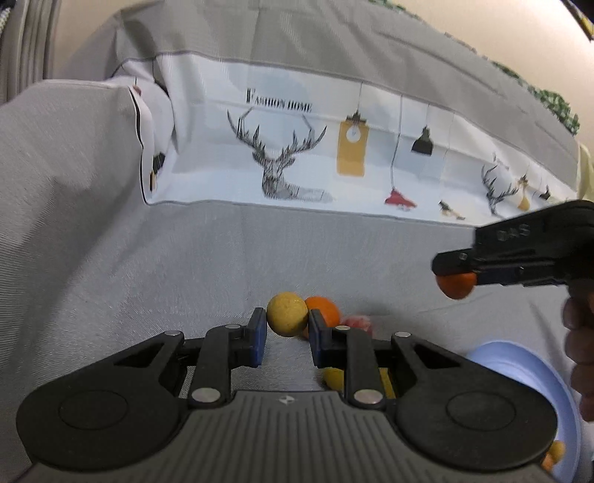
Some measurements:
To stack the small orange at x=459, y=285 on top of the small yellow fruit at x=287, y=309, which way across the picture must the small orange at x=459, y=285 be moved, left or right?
left

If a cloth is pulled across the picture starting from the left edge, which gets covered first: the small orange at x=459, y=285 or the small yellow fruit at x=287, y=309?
the small yellow fruit

